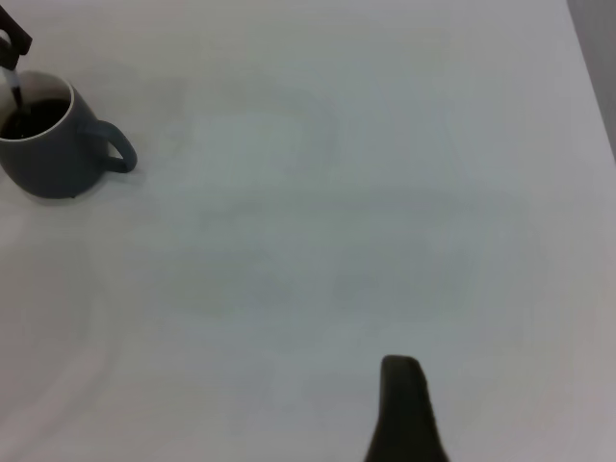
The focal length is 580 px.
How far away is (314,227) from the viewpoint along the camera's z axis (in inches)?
21.33

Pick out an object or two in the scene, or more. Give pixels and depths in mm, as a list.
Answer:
- cup (53, 155): 511 mm

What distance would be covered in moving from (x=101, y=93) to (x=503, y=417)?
0.495 m

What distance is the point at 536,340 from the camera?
19.30 inches

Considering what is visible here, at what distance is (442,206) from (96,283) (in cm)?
32.1

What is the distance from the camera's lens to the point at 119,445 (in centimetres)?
44.9

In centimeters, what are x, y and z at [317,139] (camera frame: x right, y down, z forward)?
(1.5, -9.8, 59.2)

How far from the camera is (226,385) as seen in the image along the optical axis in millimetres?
471

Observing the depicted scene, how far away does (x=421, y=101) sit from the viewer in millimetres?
616

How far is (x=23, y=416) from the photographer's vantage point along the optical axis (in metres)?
0.459

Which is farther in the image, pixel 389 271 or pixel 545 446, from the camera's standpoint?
pixel 389 271

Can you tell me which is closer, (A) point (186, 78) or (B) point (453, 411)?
(B) point (453, 411)

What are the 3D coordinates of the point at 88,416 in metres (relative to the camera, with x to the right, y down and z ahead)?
(-0.167, 0.140, 0.459)

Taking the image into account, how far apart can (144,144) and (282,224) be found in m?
0.167

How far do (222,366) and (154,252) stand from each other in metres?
0.125

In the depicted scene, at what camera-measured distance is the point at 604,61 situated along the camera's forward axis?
693 mm

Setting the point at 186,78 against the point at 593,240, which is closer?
the point at 593,240

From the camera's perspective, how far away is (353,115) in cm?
60.7
